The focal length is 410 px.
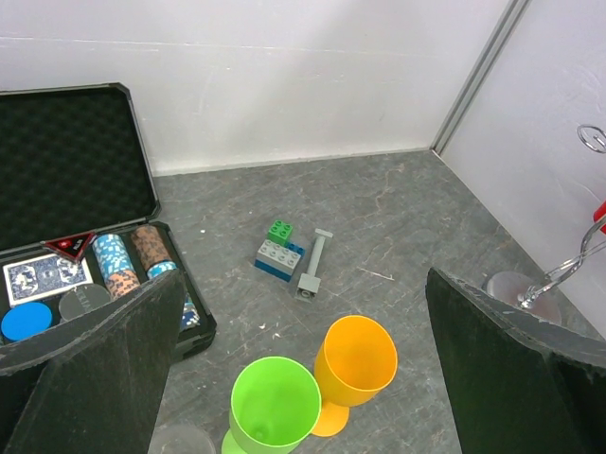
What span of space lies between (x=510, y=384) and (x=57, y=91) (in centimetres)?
66.1

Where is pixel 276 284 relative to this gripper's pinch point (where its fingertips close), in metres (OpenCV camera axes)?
(-0.045, 0.073, 0.513)

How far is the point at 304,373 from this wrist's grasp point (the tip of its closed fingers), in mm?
280

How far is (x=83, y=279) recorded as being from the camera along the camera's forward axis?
0.53 meters

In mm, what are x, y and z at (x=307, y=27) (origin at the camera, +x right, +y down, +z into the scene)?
(8, -345, 706)

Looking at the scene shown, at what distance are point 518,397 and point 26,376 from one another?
0.299ft

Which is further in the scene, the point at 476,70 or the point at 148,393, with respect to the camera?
the point at 476,70

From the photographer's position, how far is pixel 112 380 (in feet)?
0.31

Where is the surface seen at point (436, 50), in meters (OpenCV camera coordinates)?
(0.284, -0.374, 0.857)

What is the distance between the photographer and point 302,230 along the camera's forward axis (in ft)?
2.48

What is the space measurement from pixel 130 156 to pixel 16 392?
0.61 meters

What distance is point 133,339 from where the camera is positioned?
0.10 metres

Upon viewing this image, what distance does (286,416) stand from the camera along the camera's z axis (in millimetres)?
433

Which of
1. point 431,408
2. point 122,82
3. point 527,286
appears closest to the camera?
point 431,408

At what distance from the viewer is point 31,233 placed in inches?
22.08

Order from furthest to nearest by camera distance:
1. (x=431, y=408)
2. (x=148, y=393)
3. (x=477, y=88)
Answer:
(x=477, y=88) > (x=431, y=408) > (x=148, y=393)

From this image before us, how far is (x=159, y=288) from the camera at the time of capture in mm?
124

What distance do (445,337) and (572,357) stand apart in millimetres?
57

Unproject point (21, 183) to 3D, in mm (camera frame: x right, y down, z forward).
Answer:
(-381, -60, 558)

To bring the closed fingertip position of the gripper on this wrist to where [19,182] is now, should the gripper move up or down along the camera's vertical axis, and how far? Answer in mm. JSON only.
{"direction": "up", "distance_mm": 80}

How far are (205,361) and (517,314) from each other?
516 mm

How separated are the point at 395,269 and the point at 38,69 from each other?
0.64 meters

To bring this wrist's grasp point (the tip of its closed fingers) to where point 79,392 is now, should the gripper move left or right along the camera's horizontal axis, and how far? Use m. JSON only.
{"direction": "left", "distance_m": 0.045}

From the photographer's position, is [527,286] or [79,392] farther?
[527,286]

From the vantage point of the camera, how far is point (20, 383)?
0.211ft

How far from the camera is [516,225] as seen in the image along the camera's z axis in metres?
0.89

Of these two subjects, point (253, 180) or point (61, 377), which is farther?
point (253, 180)
